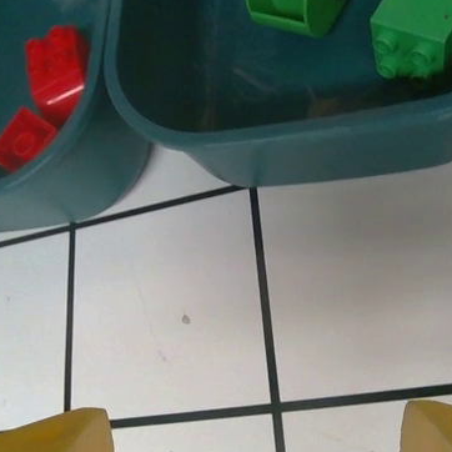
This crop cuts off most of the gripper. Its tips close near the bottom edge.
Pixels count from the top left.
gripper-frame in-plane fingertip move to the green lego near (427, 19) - right: 0.068 m / up: 0.068 m
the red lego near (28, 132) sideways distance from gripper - left: 0.113 m
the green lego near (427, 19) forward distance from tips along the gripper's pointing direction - 0.140 m
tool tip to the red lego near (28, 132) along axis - 0.183 m
